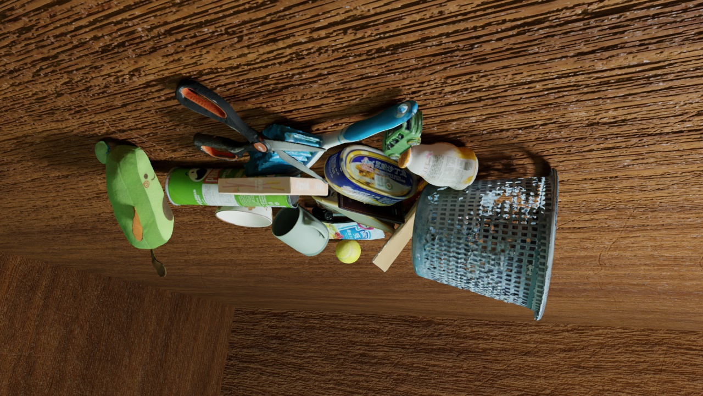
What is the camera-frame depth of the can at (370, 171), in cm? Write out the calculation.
Edges: (326, 161), (416, 191)
True size across the line of sight ≈ 14.6 cm
Apparent size = √((416 − 326)² + (191 − 161)²) = 95 px
Focal length ≈ 500 px
Depth = focal length × true size ÷ apparent size = 500 × 14.6 ÷ 95 = 76.8 cm
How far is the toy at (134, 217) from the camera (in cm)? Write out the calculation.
Edges: (104, 140), (162, 276)
True size across the line of sight ≈ 26.1 cm
Apparent size = √((162 − 104)² + (276 − 140)²) = 148 px
Depth = focal length × true size ÷ apparent size = 500 × 26.1 ÷ 148 = 88.2 cm
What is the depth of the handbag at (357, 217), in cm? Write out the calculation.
Edges: (312, 196), (394, 231)
True size across the line of sight ≈ 16.8 cm
Apparent size = √((394 − 312)² + (231 − 196)²) = 89 px
Depth = focal length × true size ÷ apparent size = 500 × 16.8 ÷ 89 = 94.4 cm
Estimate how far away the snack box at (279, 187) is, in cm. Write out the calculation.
Edges: (218, 185), (328, 185)
True size across the line of sight ≈ 17.0 cm
Apparent size = 328 − 218 = 110 px
Depth = focal length × true size ÷ apparent size = 500 × 17.0 ÷ 110 = 77.3 cm
